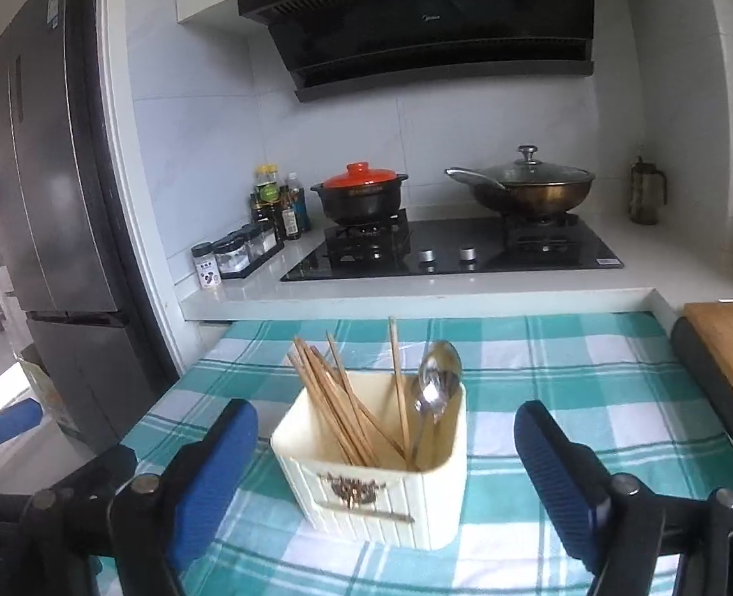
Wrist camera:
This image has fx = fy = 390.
- how far the point at x=496, y=163 from the point at x=271, y=397
Answer in cm. Leave out the unit.
= 93.9
- Find the distance between the point at x=698, y=411 and the point at x=247, y=348. Answer in cm. Leave out the unit.
= 78.3
- Range to the point at x=496, y=163 in cm? Leave out the unit.
= 110.7
